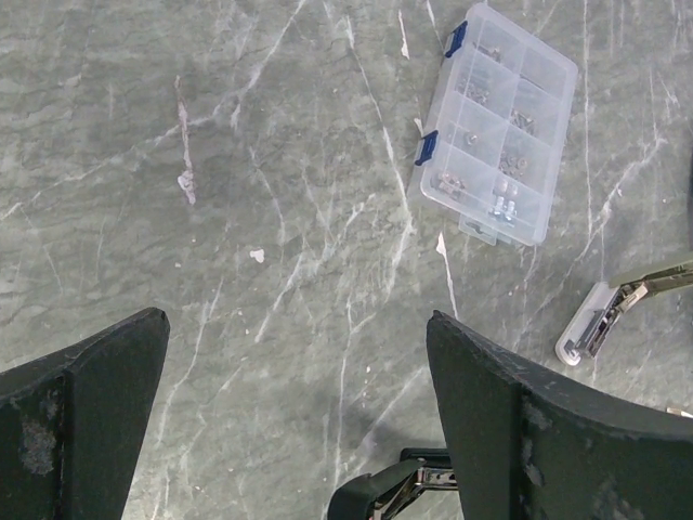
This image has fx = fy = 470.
[request] How much farther away does the point at x=481, y=180 sit than the point at x=233, y=291? [centimeters]
[reply] 6.6
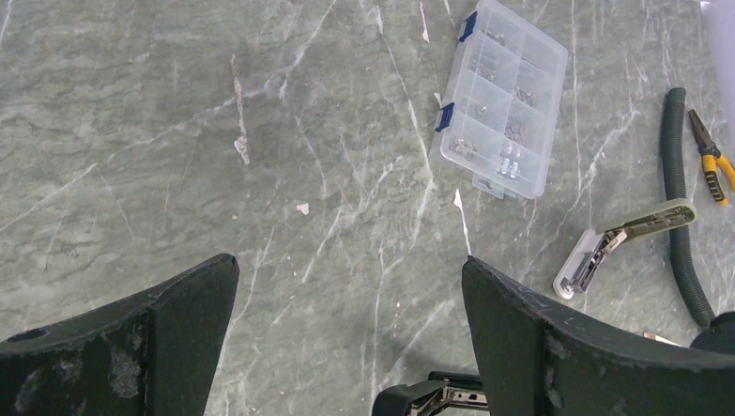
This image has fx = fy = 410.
[request] How much farther away does the point at x=649, y=94 sit than the point at x=82, y=55? [centimeters]
[reply] 30.3
